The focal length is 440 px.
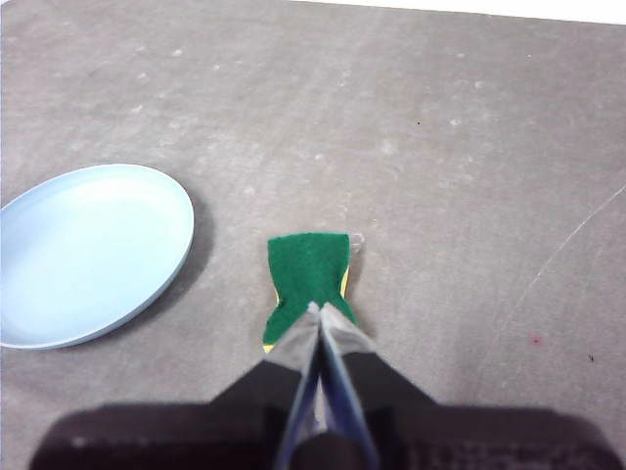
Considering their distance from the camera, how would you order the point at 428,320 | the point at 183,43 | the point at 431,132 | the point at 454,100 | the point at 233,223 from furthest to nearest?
the point at 183,43 > the point at 454,100 > the point at 431,132 > the point at 233,223 > the point at 428,320

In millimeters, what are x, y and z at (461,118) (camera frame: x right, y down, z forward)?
(160, -131, 505)

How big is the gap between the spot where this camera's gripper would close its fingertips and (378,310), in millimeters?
236

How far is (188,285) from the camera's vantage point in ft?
1.249

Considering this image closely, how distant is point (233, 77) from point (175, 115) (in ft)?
0.332

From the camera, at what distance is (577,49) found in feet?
1.918

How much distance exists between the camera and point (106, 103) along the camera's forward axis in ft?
1.888

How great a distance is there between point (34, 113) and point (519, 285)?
605 mm

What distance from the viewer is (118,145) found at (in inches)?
20.34

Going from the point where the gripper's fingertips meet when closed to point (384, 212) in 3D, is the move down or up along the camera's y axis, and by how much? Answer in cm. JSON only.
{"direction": "up", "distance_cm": 4.9}

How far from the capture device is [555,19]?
642mm

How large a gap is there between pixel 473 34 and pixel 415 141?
0.257m

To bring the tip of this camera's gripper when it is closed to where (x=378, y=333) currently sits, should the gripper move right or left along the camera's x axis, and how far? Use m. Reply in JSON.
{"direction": "right", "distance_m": 0.043}

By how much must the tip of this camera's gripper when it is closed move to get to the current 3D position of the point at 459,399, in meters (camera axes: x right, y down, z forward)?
(0.094, 0.084, 0.180)

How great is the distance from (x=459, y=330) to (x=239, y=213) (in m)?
0.229

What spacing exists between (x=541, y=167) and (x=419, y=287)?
19.5 cm

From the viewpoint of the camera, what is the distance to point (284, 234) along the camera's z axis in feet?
1.350

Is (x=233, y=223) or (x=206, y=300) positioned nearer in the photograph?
(x=206, y=300)

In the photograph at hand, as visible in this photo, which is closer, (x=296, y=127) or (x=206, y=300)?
(x=206, y=300)

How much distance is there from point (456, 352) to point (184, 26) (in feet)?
2.134

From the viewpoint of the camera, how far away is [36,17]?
77.9 cm

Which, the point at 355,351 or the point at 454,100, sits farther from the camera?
the point at 454,100

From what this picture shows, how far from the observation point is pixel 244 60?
0.626 m

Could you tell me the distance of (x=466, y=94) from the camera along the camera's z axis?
0.535 metres

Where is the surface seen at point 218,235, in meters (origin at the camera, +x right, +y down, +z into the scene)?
(-0.096, 0.002, 0.416)

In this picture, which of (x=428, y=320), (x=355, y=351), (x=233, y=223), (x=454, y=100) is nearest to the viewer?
(x=355, y=351)

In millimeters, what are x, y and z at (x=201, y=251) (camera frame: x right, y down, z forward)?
(-110, 16, 404)
